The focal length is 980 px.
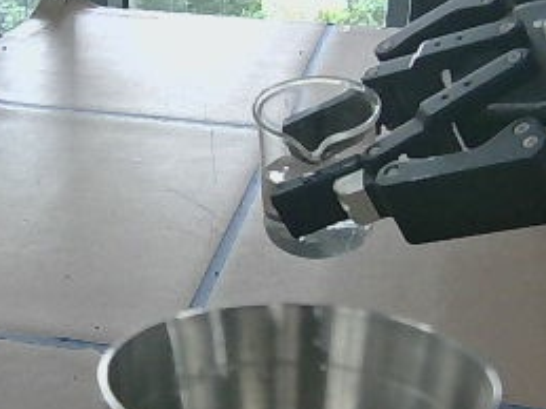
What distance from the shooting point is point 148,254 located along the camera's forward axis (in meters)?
0.736

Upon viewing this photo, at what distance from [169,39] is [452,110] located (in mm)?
951

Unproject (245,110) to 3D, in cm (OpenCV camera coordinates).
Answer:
(-2.9, -9.8, 102.1)

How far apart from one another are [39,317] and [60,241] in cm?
11.0

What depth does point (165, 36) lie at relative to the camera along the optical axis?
125.4 centimetres

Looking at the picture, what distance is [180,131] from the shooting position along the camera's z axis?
961 millimetres

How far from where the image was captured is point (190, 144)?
93.4cm

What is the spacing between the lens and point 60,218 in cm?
78.3

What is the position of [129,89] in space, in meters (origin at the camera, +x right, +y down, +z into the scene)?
(-0.157, -0.126, 1.064)

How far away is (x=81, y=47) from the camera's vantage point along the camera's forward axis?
1.204m

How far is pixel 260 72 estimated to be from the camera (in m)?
1.132

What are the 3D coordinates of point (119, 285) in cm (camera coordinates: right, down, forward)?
(-11.0, 5.8, 69.3)

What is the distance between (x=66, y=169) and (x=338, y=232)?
54.6 centimetres

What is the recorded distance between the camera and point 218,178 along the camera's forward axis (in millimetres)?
867

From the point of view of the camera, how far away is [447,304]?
68.7 centimetres

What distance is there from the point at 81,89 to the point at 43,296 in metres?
0.429

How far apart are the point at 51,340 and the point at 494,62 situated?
1.276 ft
